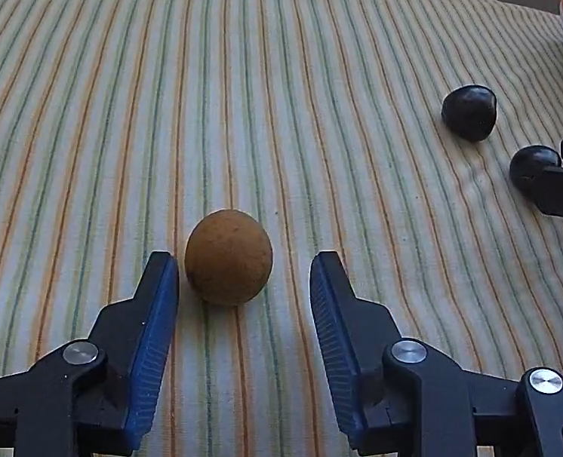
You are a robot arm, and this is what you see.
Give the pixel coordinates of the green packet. This image doesn't seem to have a green packet in it.
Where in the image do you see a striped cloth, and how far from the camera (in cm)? 103,67, 17 cm
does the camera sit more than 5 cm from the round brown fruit Yep
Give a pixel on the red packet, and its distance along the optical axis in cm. This image doesn't seem to have a red packet in it.
